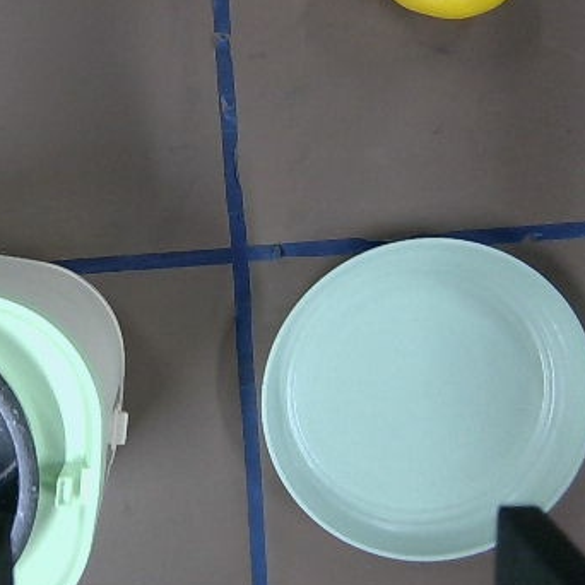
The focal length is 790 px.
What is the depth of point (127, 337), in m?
0.503
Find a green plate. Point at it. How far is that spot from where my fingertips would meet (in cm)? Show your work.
Where the fingertips would meet: at (250, 531), depth ≈ 16.0 cm
Green plate: at (431, 377), depth ≈ 49.4 cm
Forward = object depth - fingertip depth = 49.4 - 16.0 = 33.4 cm
Right of the fingertips ≈ 13.6 cm
Down from the fingertips ≈ 2.9 cm
Total distance = sqrt(forward^2 + right^2 + down^2) = sqrt(33.4^2 + 13.6^2 + 2.9^2) = 36.2 cm
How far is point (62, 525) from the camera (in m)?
0.332
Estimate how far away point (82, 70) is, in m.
0.487
